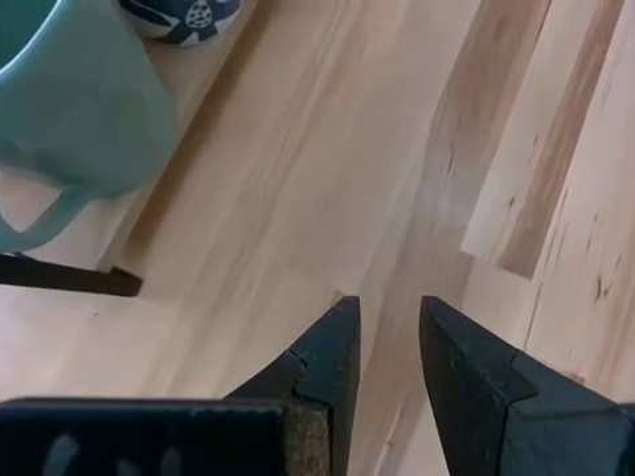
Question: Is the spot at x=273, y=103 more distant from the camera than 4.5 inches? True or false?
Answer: True

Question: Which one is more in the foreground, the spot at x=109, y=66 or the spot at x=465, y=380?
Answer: The spot at x=465, y=380

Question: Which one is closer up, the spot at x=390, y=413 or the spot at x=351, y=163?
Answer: The spot at x=390, y=413

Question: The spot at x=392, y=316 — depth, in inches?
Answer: 9 inches

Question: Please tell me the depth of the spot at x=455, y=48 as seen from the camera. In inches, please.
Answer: 11 inches

